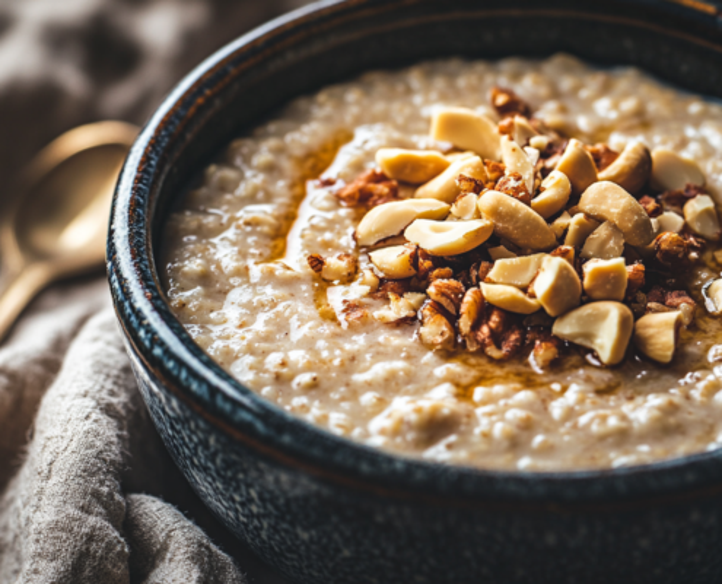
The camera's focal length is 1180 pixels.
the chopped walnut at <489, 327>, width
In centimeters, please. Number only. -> 1.0
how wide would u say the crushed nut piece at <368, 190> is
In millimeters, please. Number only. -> 7
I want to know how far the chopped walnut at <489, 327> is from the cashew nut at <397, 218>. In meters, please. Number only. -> 0.033
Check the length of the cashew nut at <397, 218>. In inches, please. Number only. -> 0.8
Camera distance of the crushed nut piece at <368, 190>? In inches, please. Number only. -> 10.0
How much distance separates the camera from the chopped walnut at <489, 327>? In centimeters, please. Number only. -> 22.4
